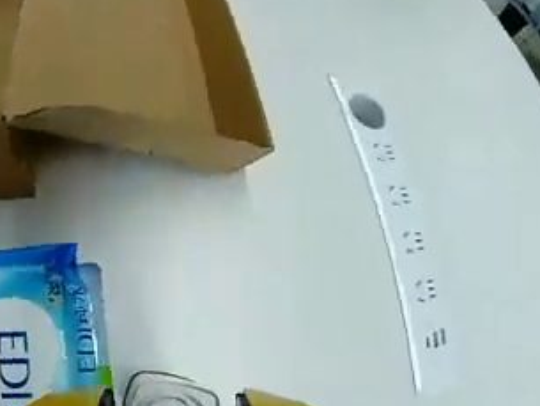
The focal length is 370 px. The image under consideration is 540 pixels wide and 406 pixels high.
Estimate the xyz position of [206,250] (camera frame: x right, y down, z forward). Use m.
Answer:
(-0.041, 0.031, 0.242)

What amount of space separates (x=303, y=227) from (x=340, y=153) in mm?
82

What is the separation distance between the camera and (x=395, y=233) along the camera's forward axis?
0.307 meters

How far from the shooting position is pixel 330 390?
0.236 m

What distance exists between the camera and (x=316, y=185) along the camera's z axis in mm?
294

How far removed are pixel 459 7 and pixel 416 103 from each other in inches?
16.26

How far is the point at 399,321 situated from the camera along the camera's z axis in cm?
27.7

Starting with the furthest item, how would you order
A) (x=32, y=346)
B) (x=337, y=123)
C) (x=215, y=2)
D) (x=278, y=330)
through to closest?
(x=337, y=123)
(x=215, y=2)
(x=278, y=330)
(x=32, y=346)

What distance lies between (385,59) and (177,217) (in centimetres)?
31.3

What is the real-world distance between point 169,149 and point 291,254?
0.376 ft

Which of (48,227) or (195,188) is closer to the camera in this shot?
(48,227)

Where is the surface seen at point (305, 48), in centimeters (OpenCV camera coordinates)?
(4.2, -15.5, 36.0)

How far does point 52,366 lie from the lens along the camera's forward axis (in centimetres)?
15.1

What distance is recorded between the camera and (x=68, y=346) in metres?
0.158

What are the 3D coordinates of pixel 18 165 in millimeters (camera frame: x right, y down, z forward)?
(-136, -22, 172)

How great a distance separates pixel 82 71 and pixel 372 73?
0.302 metres

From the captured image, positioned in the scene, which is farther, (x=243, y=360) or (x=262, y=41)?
(x=262, y=41)

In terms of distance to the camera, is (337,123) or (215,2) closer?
(215,2)

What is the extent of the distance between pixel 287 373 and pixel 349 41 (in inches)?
13.51

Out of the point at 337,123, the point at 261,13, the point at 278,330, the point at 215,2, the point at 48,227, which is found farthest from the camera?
the point at 261,13

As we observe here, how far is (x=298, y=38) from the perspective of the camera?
1.194ft

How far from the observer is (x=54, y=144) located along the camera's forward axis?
23.0cm

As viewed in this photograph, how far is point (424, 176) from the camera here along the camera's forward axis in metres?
0.349
